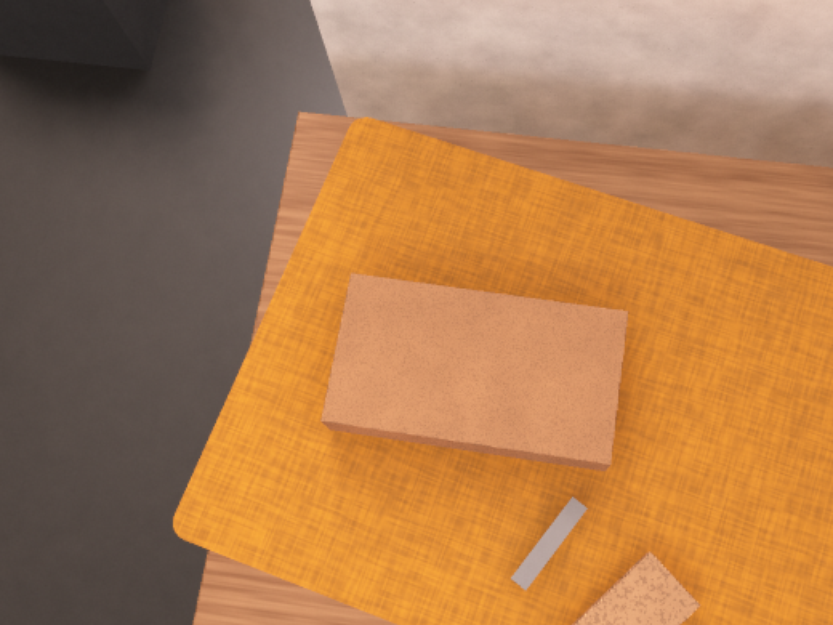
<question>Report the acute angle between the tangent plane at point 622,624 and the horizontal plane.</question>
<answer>0°</answer>
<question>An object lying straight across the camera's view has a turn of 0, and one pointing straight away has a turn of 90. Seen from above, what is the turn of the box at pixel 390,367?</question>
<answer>10°</answer>
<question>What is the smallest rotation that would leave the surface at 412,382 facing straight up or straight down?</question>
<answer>0°</answer>
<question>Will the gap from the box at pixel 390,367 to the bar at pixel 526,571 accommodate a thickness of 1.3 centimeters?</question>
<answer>Yes</answer>
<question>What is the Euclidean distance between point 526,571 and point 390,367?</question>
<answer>20.7 centimeters</answer>
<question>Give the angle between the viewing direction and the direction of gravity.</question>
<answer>18°</answer>
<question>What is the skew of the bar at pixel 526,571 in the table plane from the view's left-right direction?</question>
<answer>50°</answer>
